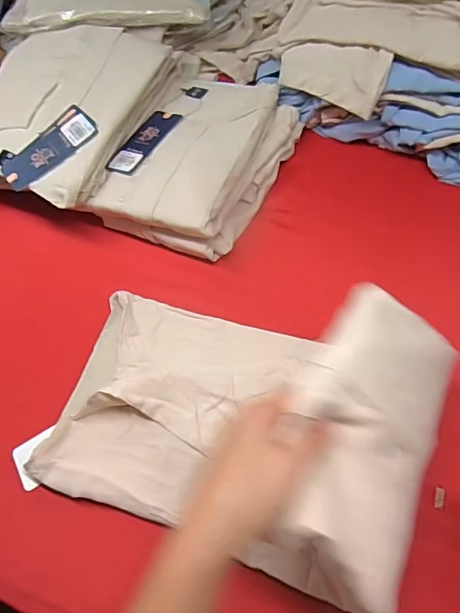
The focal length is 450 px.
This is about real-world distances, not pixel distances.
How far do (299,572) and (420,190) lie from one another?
44.4cm

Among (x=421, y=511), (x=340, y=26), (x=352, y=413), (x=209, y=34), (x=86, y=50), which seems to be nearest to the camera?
(x=352, y=413)

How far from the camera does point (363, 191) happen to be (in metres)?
0.570

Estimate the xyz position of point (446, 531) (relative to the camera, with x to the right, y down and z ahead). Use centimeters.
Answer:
(17.9, 18.7, 37.6)

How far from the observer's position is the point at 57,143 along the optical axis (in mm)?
550

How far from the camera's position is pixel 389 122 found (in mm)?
553

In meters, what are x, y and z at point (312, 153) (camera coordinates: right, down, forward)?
(0.110, -0.203, 0.602)

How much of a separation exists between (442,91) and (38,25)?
535 millimetres

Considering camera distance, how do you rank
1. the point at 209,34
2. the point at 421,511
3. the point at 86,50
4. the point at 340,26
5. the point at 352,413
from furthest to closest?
the point at 209,34
the point at 86,50
the point at 340,26
the point at 421,511
the point at 352,413

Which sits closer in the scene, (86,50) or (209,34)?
(86,50)

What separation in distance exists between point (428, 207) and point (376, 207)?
0.060 meters

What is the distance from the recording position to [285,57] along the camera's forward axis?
579 mm

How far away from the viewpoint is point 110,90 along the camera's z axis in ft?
1.895

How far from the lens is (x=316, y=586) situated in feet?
1.173

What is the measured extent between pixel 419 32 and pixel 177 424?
1.603 feet

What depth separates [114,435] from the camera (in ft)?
1.437

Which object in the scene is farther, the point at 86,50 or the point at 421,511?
the point at 86,50

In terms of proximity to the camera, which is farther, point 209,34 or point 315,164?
point 209,34

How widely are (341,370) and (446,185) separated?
1.205 ft

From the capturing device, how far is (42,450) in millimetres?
432

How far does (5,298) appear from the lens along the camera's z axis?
546 millimetres

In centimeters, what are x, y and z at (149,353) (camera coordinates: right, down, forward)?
(-8.5, 5.0, 48.2)

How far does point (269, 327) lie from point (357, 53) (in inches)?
13.32
